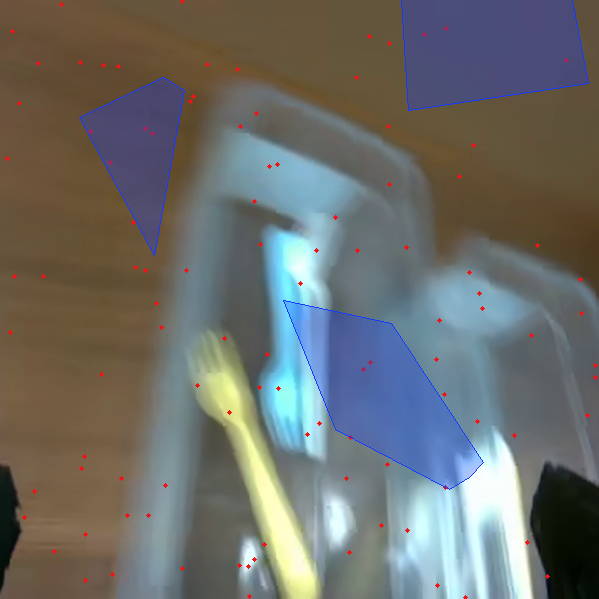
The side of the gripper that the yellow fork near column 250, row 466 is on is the left.
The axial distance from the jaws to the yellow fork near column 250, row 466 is 0.17 metres.
